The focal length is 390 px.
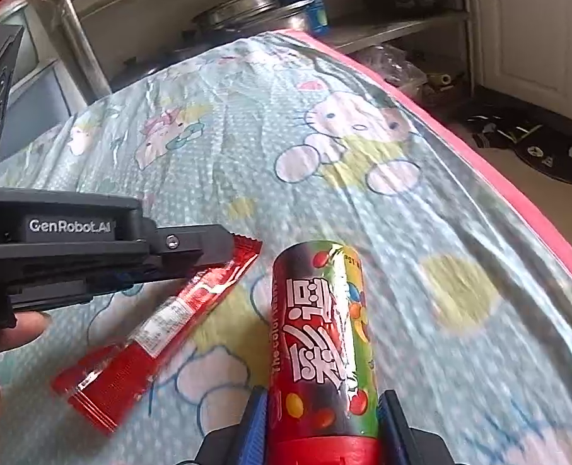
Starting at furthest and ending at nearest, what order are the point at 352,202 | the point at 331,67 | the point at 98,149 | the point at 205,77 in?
the point at 205,77 > the point at 98,149 > the point at 331,67 > the point at 352,202

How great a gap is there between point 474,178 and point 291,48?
0.356m

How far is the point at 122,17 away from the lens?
94.2 centimetres

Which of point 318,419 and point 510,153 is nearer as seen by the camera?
point 318,419

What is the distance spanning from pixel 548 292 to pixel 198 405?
144 mm

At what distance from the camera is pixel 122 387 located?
13.1cm

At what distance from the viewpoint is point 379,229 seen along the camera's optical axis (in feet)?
0.573

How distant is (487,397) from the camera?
10.6 cm

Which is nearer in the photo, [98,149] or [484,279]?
[484,279]

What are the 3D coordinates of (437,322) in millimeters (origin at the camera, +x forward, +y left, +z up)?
(133, -56, -32)

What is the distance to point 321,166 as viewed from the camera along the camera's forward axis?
0.724 ft

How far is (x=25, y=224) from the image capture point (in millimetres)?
89

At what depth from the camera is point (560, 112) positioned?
3.440ft

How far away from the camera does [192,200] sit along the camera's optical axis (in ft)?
0.777

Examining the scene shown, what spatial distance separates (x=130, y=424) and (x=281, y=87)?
0.955 feet

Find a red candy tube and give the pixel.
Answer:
(321, 346)

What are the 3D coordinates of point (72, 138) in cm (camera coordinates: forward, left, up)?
(45.9, 28.9, 13.9)

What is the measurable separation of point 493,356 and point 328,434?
6.6 cm
